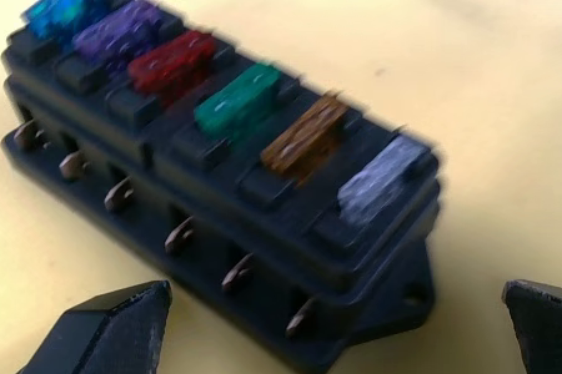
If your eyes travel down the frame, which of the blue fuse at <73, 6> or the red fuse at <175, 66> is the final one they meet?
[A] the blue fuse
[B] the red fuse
B
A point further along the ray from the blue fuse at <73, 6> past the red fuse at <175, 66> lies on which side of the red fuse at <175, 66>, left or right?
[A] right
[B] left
A
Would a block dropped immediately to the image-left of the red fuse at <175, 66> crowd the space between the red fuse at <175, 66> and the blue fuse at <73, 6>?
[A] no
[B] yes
B
